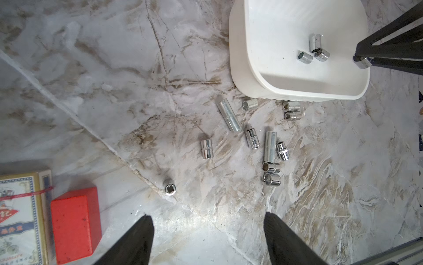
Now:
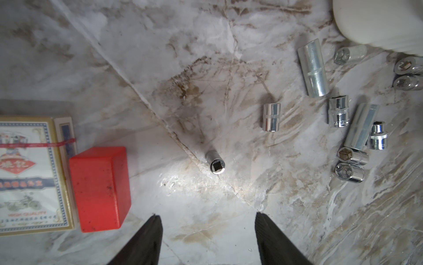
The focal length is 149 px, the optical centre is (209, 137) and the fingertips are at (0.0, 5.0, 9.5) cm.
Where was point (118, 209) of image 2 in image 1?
[91, 237]
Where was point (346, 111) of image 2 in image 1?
[256, 138]
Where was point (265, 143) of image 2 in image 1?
[207, 167]
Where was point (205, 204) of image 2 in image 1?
[167, 224]
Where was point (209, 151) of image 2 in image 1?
[166, 180]
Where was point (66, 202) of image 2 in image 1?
[43, 241]
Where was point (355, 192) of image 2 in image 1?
[283, 194]
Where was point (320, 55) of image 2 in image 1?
[229, 107]
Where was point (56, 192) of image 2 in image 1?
[34, 233]
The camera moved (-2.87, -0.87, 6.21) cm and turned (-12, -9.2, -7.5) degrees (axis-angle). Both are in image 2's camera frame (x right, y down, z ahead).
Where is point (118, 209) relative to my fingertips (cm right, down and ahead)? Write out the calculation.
In image 1: (91, 237)
Lens distortion: small
With the camera's turn undone = (91, 237) rotated by (12, 9.2, 7.5) degrees = (126, 178)
Disparity in y = 178 − 209 = -31 px
Pixels from centre = 178 − 137 = 41 px
Depth = (focal length × move down − pixels from centre × move ahead) / disparity = (149 × (-0.87) − 41 × 6.21) / (-31) = (-129.63 − 254.61) / (-31) = -384.24 / (-31) = 12.4 cm
Right of the camera ≈ -7.6 cm
Down from the camera ≈ 5.5 cm
Offset = (right, down, depth) − fingertips = (-7.6, 5.5, 12.4) − (0.0, 5.0, 9.5) = (-7.6, 0.5, 2.9) cm
Between the fingers? no
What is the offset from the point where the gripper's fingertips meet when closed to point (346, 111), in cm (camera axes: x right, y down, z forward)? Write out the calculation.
In image 1: (256, 138)
Lens distortion: small
With the camera's turn undone = (256, 138) rotated by (12, 9.2, 7.5) degrees = (287, 114)
Disparity in x = 287 − 346 = -59 px
Pixels from centre = 287 − 209 = 78 px
Depth = (focal length × move right − pixels from centre × move ahead) / disparity = (149 × (-2.87) − 78 × 6.21) / (-59) = (-427.63 − 484.38) / (-59) = -912.01 / (-59) = 15.5 cm
Right of the camera = (x − centre x) × depth / focal length = (346 − 209) × 15.5 / 149 = 14.3 cm
Down from the camera = (y − centre y) × depth / focal length = (111 − 137) × 15.5 / 149 = -2.7 cm
Offset = (right, down, depth) − fingertips = (14.3, -2.7, 15.5) − (0.0, 5.0, 9.5) = (14.3, -7.7, 6.0) cm
Between the fingers? no
